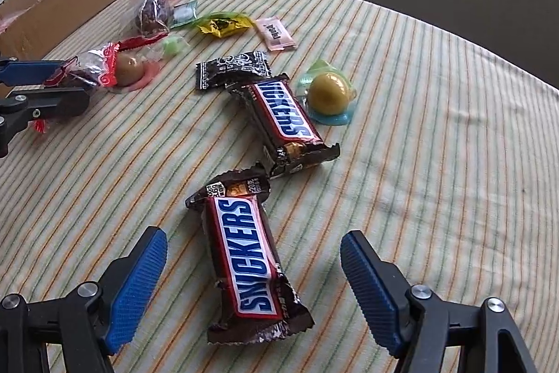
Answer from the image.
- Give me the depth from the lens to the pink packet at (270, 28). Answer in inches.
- It's about 8.5 in away.
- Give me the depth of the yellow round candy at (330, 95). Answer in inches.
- It's about 6.4 in away.
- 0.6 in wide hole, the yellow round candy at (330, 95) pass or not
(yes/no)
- no
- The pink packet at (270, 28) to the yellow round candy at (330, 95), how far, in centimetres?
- They're about 9.3 cm apart.
